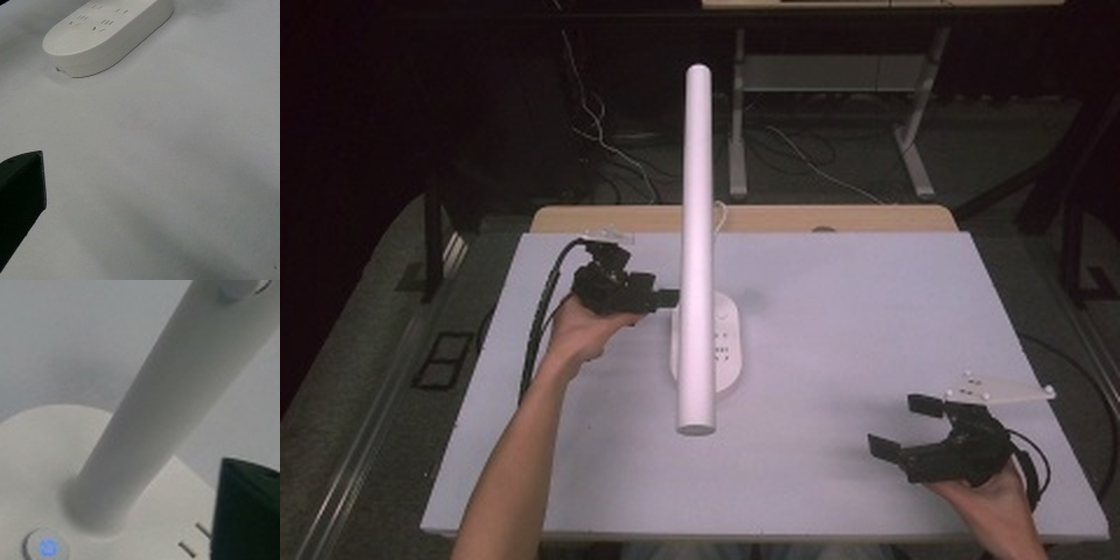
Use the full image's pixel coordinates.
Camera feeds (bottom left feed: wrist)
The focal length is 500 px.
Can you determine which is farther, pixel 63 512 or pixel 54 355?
pixel 54 355

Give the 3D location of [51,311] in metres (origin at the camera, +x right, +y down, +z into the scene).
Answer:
(-0.052, -0.064, 0.298)

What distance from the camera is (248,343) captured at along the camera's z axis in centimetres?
11.8

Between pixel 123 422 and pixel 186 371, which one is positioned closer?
pixel 186 371

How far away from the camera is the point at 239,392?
319mm

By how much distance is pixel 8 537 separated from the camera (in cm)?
16.8

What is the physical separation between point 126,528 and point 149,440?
57 mm

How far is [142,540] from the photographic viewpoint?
0.623ft

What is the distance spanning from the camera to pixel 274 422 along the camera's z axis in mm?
314

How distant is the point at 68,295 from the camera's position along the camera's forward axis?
1.025 feet

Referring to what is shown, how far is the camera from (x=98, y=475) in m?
0.163

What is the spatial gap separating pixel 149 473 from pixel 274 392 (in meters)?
0.192

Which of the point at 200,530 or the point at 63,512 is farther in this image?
the point at 200,530

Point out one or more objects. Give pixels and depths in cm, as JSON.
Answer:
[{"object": "stem", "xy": [179, 380], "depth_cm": 12.8}, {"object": "lit blue button", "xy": [47, 547], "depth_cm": 16.9}]

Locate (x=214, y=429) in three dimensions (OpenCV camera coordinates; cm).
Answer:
(3.9, 0.6, 29.0)

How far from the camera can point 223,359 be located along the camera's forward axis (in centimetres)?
12.1

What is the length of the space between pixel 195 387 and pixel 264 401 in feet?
0.668

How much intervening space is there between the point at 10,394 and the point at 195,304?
153mm
